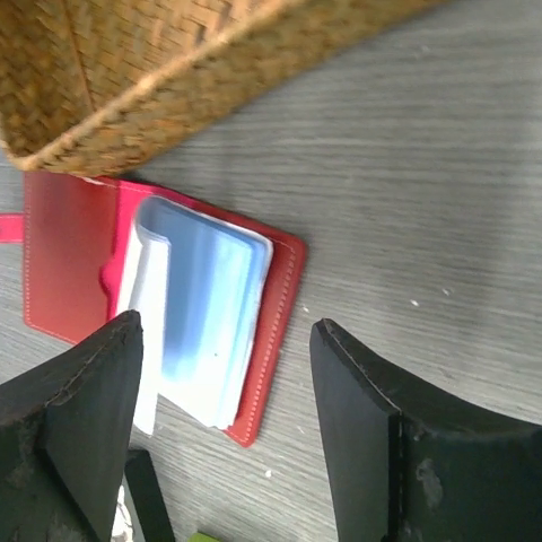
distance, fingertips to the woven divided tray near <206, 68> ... 79 mm
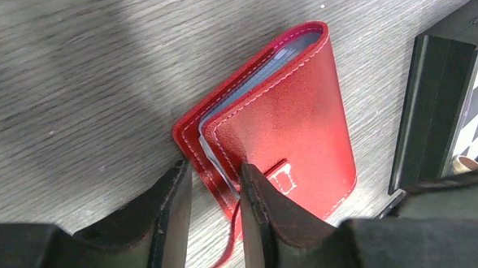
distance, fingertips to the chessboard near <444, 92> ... 191 mm
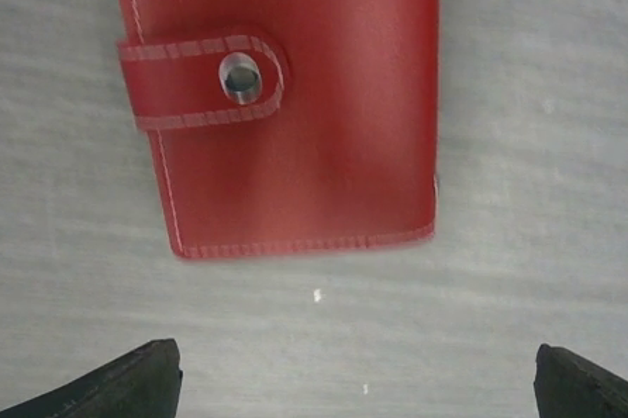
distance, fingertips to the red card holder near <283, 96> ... 66 mm
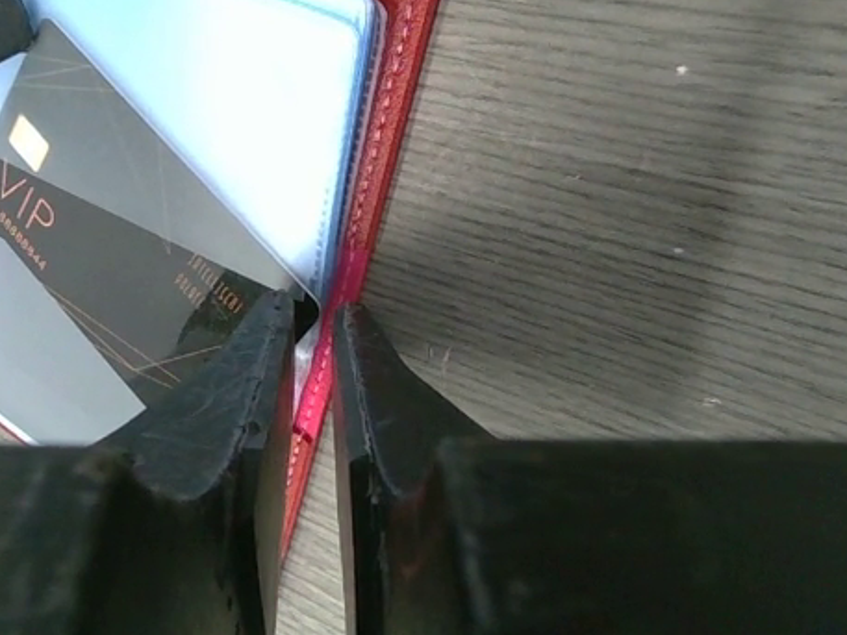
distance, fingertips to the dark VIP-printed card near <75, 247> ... 63 mm
